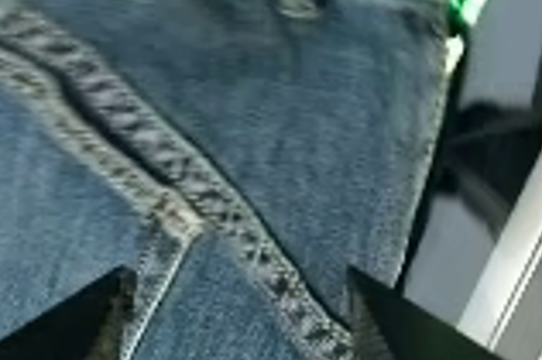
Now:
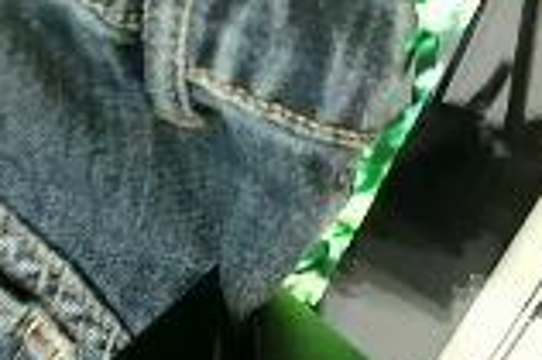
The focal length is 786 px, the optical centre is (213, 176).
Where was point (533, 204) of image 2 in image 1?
out of view
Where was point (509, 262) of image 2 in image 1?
out of view
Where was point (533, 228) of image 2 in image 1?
out of view
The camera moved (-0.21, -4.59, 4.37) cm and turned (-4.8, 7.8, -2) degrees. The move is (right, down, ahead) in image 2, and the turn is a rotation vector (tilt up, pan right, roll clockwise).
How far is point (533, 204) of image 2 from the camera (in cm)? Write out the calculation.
In image 1: out of view, so can't triangulate
Depth: about 16.8 cm
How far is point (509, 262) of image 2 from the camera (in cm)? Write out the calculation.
In image 1: out of view, so can't triangulate
Depth: about 17.3 cm
